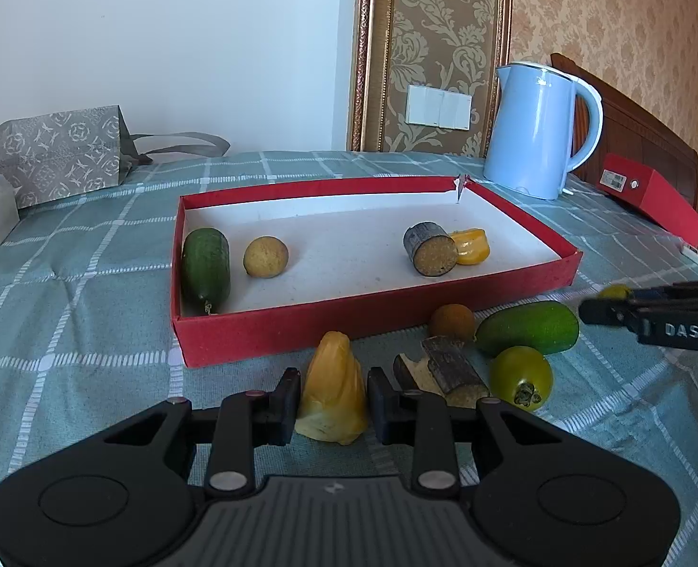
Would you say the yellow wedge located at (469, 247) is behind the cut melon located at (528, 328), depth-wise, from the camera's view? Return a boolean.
True
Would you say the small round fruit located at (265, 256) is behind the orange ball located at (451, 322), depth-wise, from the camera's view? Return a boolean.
True
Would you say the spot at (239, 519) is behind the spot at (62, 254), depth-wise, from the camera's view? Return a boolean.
False
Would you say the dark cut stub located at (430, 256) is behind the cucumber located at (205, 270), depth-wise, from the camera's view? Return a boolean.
True
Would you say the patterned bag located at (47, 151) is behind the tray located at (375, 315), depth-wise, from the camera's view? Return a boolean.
True
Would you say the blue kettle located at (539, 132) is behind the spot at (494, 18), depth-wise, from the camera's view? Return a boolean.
False
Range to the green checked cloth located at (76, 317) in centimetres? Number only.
19.1
